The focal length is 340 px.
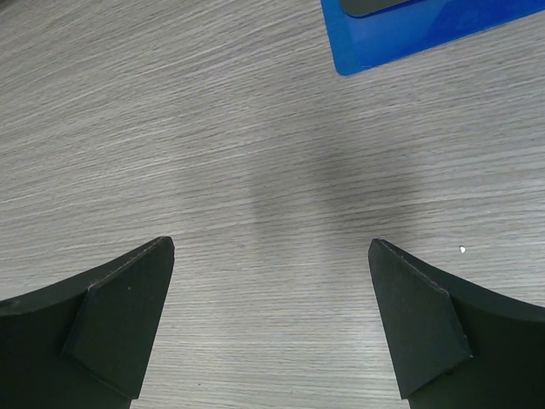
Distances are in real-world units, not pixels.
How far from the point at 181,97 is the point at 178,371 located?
20.5 cm

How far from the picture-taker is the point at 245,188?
8.90 inches

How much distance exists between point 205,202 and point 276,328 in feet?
0.323

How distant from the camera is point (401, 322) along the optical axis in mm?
111

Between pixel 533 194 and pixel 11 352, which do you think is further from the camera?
pixel 533 194

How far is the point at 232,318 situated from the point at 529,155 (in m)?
0.203

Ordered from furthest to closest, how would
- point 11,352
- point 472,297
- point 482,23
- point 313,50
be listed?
point 313,50 > point 482,23 > point 472,297 > point 11,352

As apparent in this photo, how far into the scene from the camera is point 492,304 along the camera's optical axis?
7.5 cm

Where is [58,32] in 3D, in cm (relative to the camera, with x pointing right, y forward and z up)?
(-17.0, 26.9, 13.7)

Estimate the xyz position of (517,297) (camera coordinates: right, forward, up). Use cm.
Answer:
(12.9, 17.6, -4.9)

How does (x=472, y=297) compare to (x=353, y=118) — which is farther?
(x=353, y=118)

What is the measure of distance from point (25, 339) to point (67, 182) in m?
0.258

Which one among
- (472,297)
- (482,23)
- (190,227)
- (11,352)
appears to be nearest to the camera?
(11,352)

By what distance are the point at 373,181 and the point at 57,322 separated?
16.6cm

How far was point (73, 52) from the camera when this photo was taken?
26.6cm

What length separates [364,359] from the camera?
0.209 m

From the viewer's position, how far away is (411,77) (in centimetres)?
18.3

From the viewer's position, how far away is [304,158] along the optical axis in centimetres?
21.0

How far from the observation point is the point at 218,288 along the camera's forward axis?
24.2cm

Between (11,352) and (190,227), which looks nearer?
(11,352)

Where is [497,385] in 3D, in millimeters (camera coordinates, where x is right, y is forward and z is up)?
(44, 65, -35)

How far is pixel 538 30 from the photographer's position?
6.35 inches

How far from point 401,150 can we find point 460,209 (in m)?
0.044
